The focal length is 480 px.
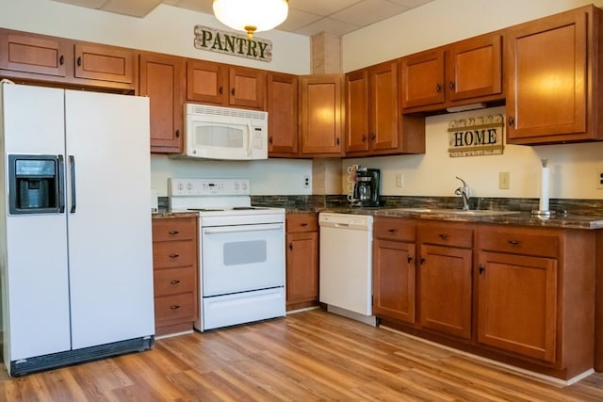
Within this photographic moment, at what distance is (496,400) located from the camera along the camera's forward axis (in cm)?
240

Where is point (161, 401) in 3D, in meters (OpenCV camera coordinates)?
(-0.70, 1.00, 2.42)

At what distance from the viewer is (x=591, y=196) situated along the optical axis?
2912 millimetres

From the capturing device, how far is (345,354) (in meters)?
3.08

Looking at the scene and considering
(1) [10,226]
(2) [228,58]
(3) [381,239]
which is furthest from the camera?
(2) [228,58]

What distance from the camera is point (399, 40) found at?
13.6 feet

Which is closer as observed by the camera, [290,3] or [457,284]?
[457,284]

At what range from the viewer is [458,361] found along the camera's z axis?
116 inches

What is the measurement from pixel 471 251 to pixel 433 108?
1136 millimetres

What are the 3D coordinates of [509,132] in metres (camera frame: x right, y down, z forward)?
(1.28, -0.43, 2.99)

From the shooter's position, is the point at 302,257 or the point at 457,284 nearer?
the point at 457,284

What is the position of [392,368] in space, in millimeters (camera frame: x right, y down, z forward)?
(532, 982, 2834)

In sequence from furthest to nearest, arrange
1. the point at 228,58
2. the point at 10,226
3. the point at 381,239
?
the point at 228,58 → the point at 381,239 → the point at 10,226

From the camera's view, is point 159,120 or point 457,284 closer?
point 457,284

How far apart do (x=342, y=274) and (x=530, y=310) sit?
152 centimetres

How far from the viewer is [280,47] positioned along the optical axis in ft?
14.9

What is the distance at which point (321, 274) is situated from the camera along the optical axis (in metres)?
4.09

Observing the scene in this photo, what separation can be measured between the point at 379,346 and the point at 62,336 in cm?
197

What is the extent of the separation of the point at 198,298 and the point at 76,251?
0.96 metres

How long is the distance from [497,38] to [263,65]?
6.97 feet

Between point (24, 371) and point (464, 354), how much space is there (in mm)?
2627

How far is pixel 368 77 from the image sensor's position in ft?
13.2

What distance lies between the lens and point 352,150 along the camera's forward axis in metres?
4.23
